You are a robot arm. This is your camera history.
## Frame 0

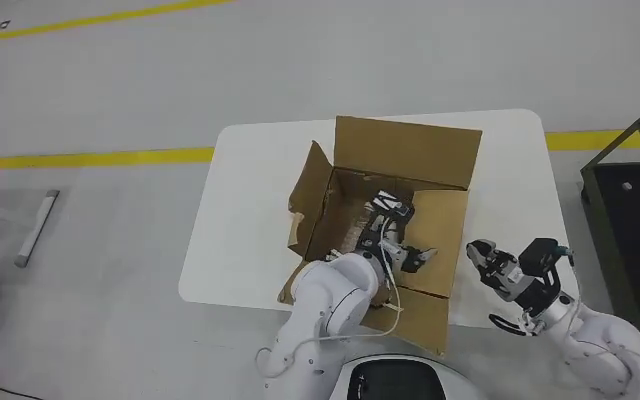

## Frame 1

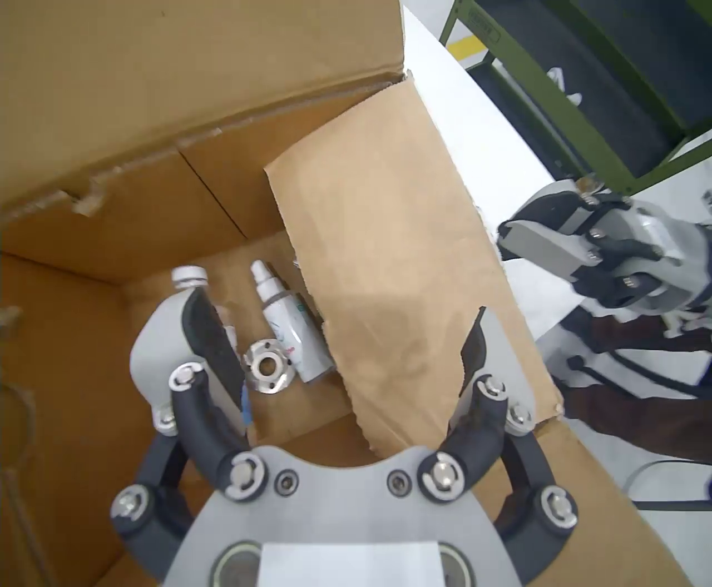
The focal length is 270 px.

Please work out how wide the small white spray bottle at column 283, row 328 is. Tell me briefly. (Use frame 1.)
Around 4 cm across.
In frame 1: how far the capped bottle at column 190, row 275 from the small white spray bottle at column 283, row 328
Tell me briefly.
Estimated: 10 cm.
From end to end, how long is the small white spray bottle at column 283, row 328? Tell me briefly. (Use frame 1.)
Estimated 14 cm.
